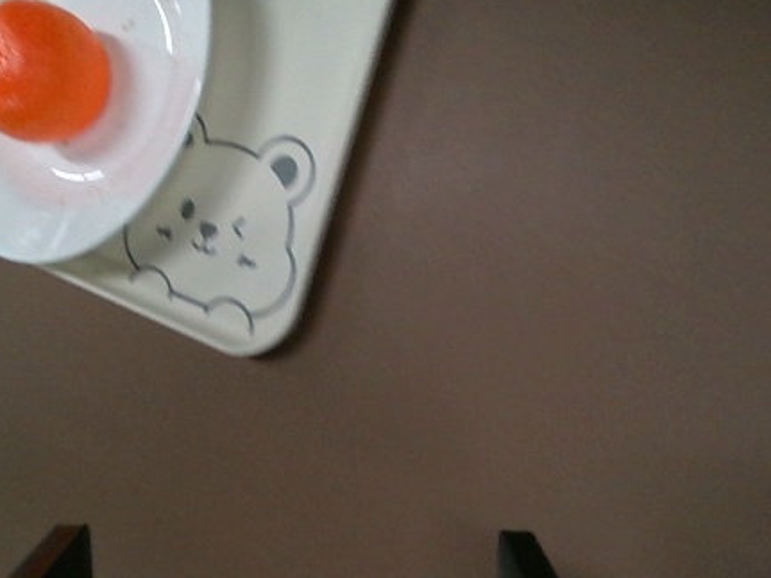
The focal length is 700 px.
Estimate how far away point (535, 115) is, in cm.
29.9
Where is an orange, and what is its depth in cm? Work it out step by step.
Location: (38, 67)
Endpoints: (37, 0), (37, 140)
Apparent span = 140 - 0 = 140 px
Actual span ≈ 7.3 cm
Depth = focal length * actual span / apparent span = 700 * 7.3 / 140 = 36.5 cm
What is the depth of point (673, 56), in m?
0.276
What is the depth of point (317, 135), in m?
0.343
